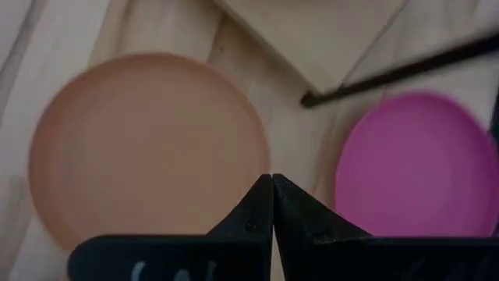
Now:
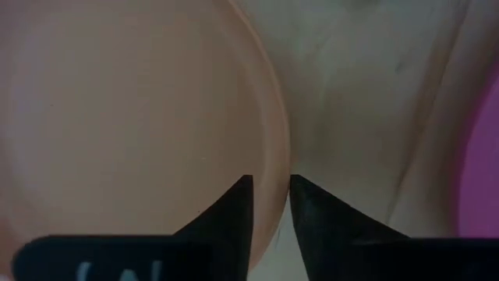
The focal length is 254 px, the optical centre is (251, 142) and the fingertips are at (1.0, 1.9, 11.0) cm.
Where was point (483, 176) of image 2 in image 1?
[350, 196]
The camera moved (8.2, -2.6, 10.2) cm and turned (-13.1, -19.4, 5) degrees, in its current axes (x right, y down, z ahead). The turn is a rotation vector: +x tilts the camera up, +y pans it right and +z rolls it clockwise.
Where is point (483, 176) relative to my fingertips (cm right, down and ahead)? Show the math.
Same point in image 1: (350, 196)
Lens distortion: small
Without the rotation = (350, 196) rotated by (13.1, 19.4, -5) degrees = (469, 127)
Shift in y = 127 - 176 = -49 px
Pixels from centre = 127 - 142 = -15 px
Depth = (focal length * move down - pixels from centre * move ahead) / shift = (254 * (-2.6) - (-15) * 10.2) / (-49) = (-660.4 - (-153)) / (-49) = -507.4 / (-49) = 10.4 cm
Right of the camera ≈ 9.7 cm
Down from the camera ≈ 1.4 cm
From the fingertips = (right, down, depth) - fingertips = (9.7, 1.4, 10.4) - (1.0, 1.9, 11.0) = (8.7, -0.5, -0.6) cm
Between the fingers? no
